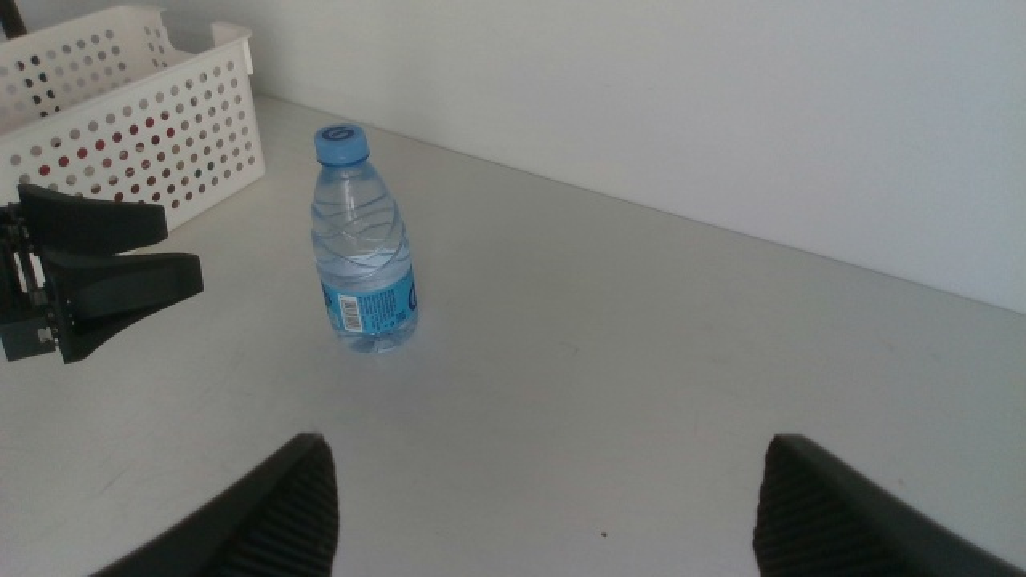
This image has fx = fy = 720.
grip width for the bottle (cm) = 6
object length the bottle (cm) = 17
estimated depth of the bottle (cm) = 48
